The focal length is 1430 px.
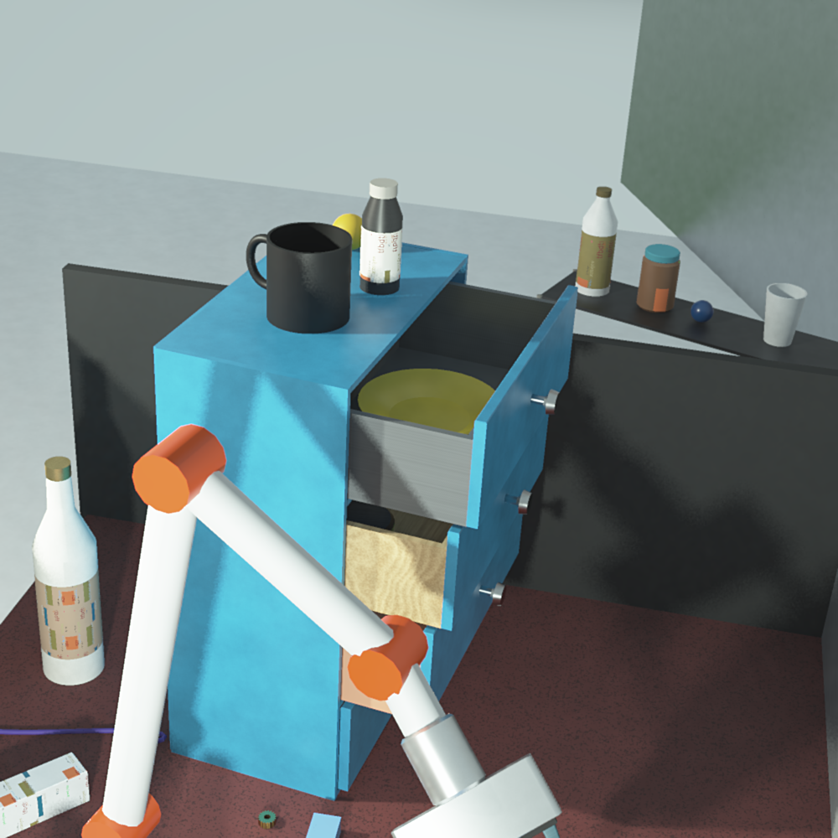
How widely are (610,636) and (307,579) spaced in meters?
0.805

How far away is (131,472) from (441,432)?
2.700 ft

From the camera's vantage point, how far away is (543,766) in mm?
1704

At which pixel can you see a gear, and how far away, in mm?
[266, 819], 1591 mm

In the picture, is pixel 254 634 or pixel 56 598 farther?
pixel 56 598

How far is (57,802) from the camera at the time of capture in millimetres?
1585

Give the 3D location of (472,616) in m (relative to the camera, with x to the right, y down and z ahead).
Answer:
(0.062, 0.229, 1.656)

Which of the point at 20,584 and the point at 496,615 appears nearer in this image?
the point at 496,615

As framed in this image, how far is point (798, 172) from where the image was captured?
4.781 meters

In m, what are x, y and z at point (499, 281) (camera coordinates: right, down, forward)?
(0.299, -0.509, 5.277)

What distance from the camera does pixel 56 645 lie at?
5.770 feet

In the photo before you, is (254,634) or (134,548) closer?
(254,634)

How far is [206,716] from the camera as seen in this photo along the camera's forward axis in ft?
5.394

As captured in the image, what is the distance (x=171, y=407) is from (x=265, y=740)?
42.1 cm

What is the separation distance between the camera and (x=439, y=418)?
1596 millimetres

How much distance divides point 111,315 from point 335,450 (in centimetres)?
66.1

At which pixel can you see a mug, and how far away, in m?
(305, 277), 1.452 m

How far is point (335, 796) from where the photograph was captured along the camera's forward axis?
5.365 ft

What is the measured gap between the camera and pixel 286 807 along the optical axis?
1622mm
